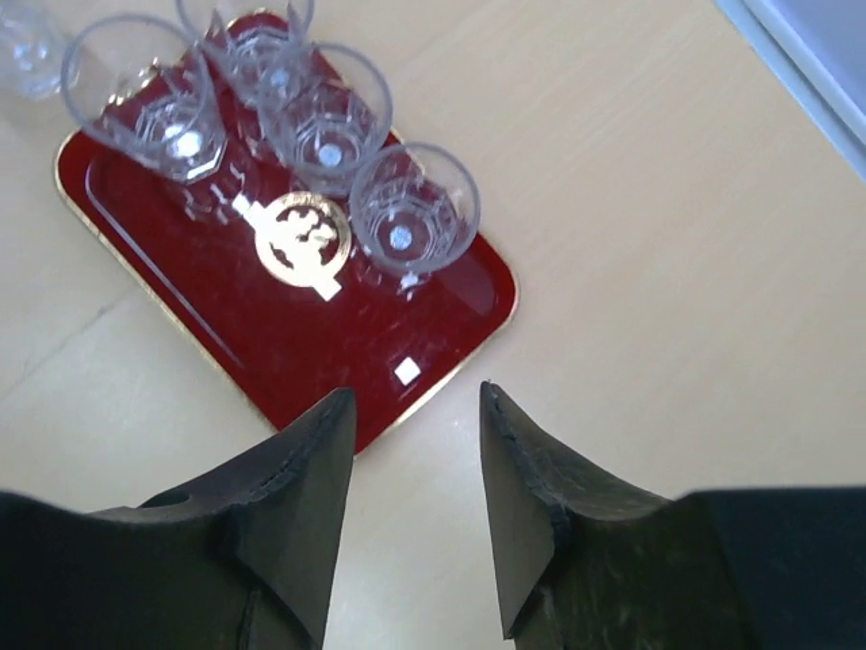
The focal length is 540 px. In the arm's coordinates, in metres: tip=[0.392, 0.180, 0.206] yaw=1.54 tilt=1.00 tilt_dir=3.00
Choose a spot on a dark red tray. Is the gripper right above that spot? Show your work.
Dark red tray: at (290, 345)
Going straight down, the gripper lands at: (379, 395)
Offset right in the image ≈ -0.052 m
Offset up in the image ≈ 0.029 m
Image right, in the arm's axes = (cos(yaw), sin(yaw)) = (cos(1.54), sin(1.54)) = (0.031, 1.000)
Image up, in the arm's axes = (-sin(yaw), cos(yaw)) = (-1.000, 0.031)
Move = offset right × image right + offset up × image up = -0.052 × (0.031, 1.000) + 0.029 × (-1.000, 0.031) = (-0.031, -0.051) m
Goal = tip + move = (0.392, 0.180) + (-0.031, -0.051) = (0.361, 0.129) m
Distance to move = √((-0.031)² + (-0.051)²) = 0.060 m
Lined up (within 0.02 m)? 0.060 ≥ 0.02, so no
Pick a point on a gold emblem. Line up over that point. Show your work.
Gold emblem: at (302, 230)
Going straight down, the gripper lands at: (379, 395)
Offset right in the image ≈ -0.046 m
Offset up in the image ≈ 0.098 m
Image right, in the arm's axes = (cos(yaw), sin(yaw)) = (cos(1.54), sin(1.54)) = (0.031, 1.000)
Image up, in the arm's axes = (-sin(yaw), cos(yaw)) = (-1.000, 0.031)
Move = offset right × image right + offset up × image up = -0.046 × (0.031, 1.000) + 0.098 × (-1.000, 0.031) = (-0.099, -0.043) m
Goal = tip + move = (0.392, 0.180) + (-0.099, -0.043) = (0.293, 0.137) m
Distance to move = √((-0.099)² + (-0.043)²) = 0.108 m
Lined up before the move (within 0.02 m)? 0.108 ≥ 0.02, so no
